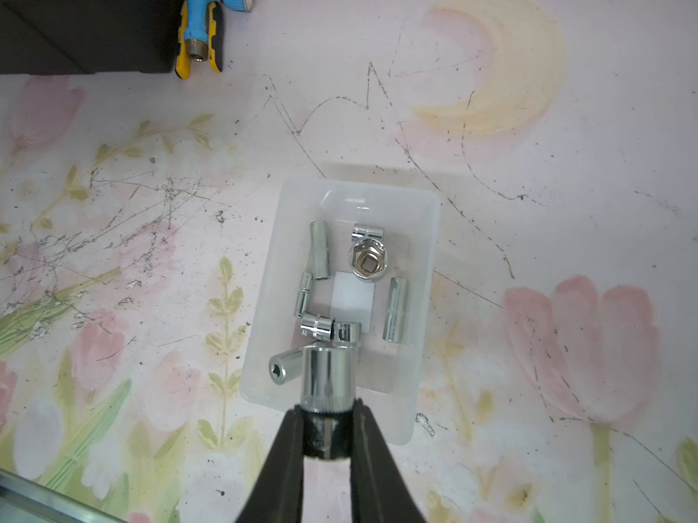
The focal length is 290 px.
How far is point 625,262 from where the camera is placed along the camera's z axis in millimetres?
247

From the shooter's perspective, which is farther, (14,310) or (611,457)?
(14,310)

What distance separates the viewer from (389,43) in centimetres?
30.2

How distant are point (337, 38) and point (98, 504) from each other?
1.586ft

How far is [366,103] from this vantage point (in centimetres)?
29.3

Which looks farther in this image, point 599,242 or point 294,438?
point 599,242

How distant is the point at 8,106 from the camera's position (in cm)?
34.5

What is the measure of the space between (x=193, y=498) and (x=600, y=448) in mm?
320

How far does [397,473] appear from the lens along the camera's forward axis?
67 millimetres

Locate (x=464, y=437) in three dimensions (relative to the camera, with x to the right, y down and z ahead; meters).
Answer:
(0.087, 0.125, 0.236)

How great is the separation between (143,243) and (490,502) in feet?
1.223

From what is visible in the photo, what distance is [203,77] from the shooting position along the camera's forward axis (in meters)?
0.319

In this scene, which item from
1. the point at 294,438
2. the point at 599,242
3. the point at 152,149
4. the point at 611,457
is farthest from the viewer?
the point at 152,149

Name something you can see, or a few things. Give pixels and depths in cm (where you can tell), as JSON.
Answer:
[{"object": "storage box", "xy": [427, 216]}, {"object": "socket", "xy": [326, 381], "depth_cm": 9.0}]

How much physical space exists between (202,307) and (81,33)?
291 millimetres

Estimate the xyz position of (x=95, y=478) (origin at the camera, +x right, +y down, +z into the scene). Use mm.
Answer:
(-236, 188, 255)

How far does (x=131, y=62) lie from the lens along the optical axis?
0.310m

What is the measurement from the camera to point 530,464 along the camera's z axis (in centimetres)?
22.9
